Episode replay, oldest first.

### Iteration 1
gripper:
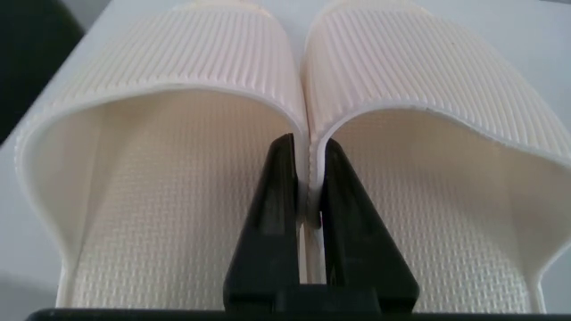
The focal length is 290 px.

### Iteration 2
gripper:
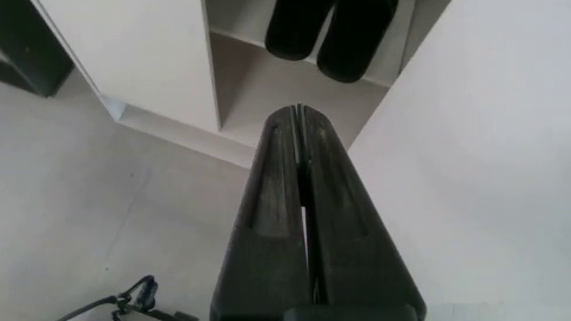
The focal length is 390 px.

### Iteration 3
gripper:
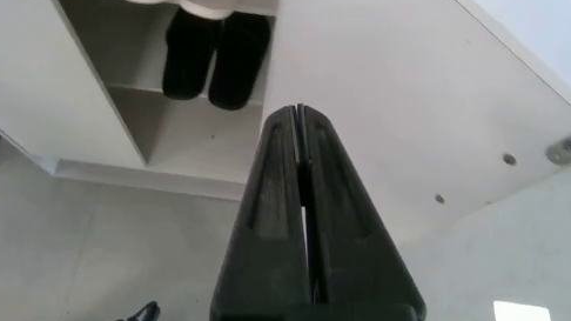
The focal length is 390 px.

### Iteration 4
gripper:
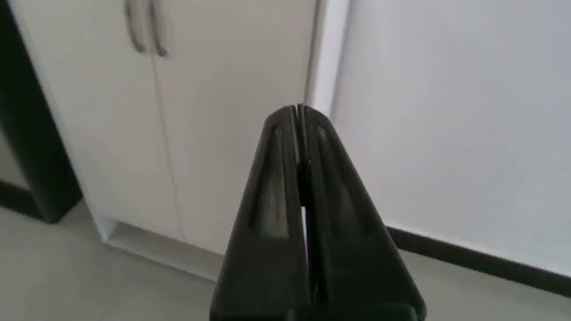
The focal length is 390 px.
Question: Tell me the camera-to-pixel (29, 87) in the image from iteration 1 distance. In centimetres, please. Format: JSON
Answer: {"value_cm": 40.8}

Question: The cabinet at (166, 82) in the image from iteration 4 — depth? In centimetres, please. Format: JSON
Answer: {"value_cm": 73.7}

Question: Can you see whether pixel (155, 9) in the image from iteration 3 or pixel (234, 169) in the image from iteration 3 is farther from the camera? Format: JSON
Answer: {"value": "pixel (234, 169) in the image from iteration 3"}

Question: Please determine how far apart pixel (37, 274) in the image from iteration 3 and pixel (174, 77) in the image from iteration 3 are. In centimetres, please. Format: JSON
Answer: {"value_cm": 65.8}

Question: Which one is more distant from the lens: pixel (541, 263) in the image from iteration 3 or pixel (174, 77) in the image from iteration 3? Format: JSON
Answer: {"value": "pixel (541, 263) in the image from iteration 3"}

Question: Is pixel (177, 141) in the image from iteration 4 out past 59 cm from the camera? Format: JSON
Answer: {"value": true}

